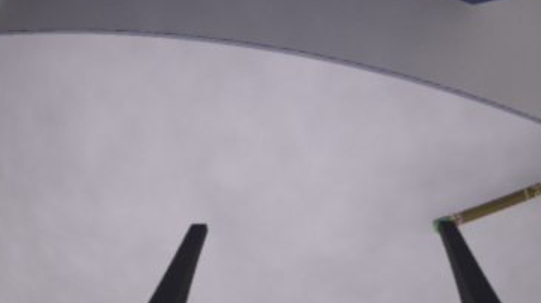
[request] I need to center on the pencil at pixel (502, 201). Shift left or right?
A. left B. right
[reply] B
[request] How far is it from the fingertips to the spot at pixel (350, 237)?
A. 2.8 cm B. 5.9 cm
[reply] B
